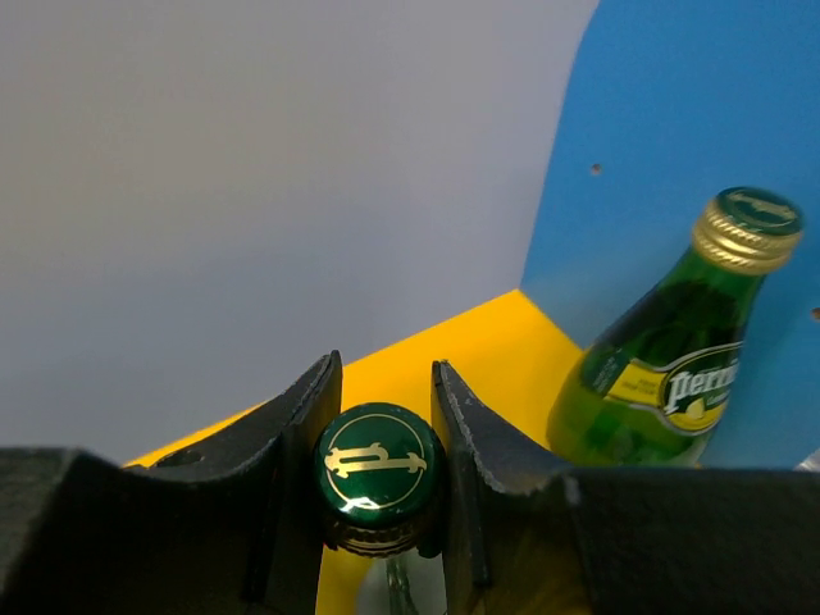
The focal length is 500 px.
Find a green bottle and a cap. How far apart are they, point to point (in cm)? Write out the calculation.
Green bottle: pixel (642, 400), depth ≈ 19.7 cm
Cap: pixel (747, 231), depth ≈ 14.9 cm
Gap across the image ≈ 6.0 cm
Depth gap = 19.7 - 14.9 = 4.8 cm
Total distance = sqrt(gap across the image^2 + depth gap^2) = sqrt(6.0^2 + 4.8^2) = 7.7 cm
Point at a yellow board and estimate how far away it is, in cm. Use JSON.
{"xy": [502, 345], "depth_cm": 35.0}
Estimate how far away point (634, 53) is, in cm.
23.2
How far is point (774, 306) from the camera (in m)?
0.22
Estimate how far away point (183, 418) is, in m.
0.29
